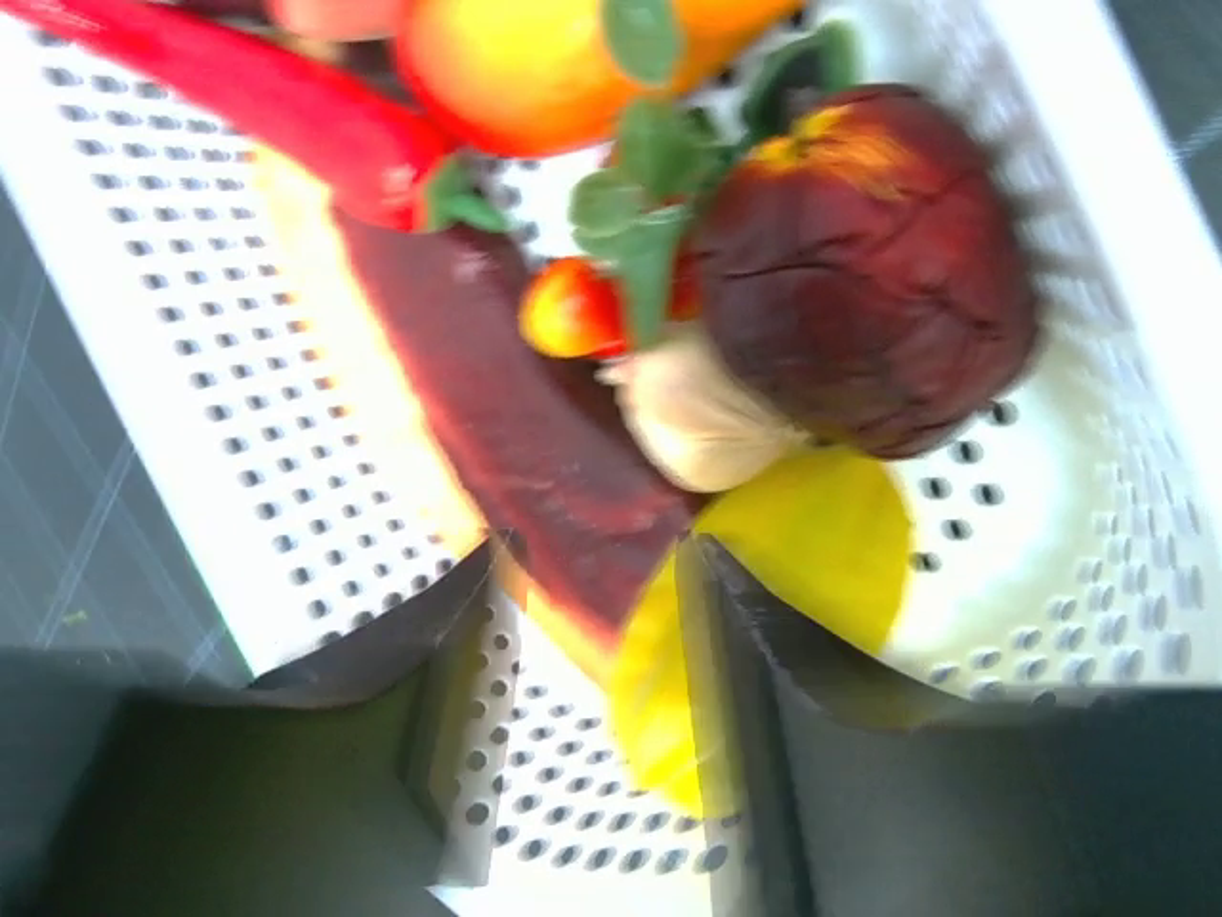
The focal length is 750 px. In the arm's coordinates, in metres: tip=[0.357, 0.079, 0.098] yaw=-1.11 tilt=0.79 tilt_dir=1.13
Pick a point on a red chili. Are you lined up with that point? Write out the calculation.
Red chili: pixel (379, 153)
Going straight down, the gripper lands at: (693, 491)
Error right in the picture ≈ -0.090 m
Error up in the picture ≈ 0.082 m
Picture right, in the arm's axes = (cos(yaw), sin(yaw)) = (cos(-1.11), sin(-1.11)) = (0.445, -0.896)
Picture up, in the arm's axes = (-sin(yaw), cos(yaw)) = (0.896, 0.445)
Move = error right · picture right + error up · picture up = -0.090 · (0.445, -0.896) + 0.082 · (0.896, 0.445) = (0.033, 0.117) m
Target = tip + move = (0.357, 0.079) + (0.033, 0.117) = (0.390, 0.196) m
Distance to move = √(0.033² + 0.117²) = 0.122 m
Lined up (within 0.02 m)? 0.122 ≥ 0.02, so no
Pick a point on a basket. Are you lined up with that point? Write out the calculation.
Basket: pixel (1066, 568)
Going straight down, the gripper lands at: (693, 491)
Error right in the picture ≈ 0.081 m
Error up in the picture ≈ -0.018 m
Picture right, in the arm's axes = (cos(yaw), sin(yaw)) = (cos(-1.11), sin(-1.11)) = (0.445, -0.896)
Picture up, in the arm's axes = (-sin(yaw), cos(yaw)) = (0.896, 0.445)
Move = error right · picture right + error up · picture up = 0.081 · (0.445, -0.896) + (-0.018) · (0.896, 0.445) = (0.020, -0.081) m
Target = tip + move = (0.357, 0.079) + (0.020, -0.081) = (0.377, -0.002) m
Distance to move = √(0.020² + (-0.081)²) = 0.083 m
Lined up (within 0.02 m)? 0.083 ≥ 0.02, so no
